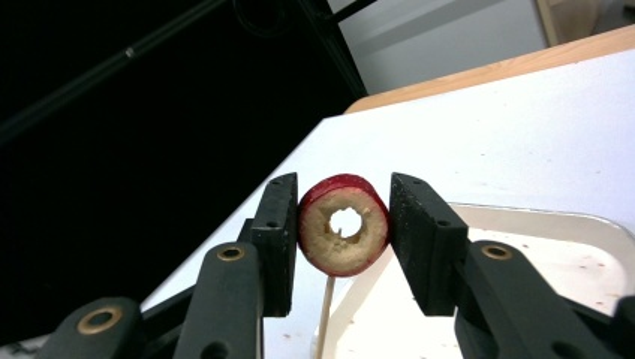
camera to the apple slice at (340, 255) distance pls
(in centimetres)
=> ~8.3 cm
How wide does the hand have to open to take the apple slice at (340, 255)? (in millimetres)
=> ~23 mm
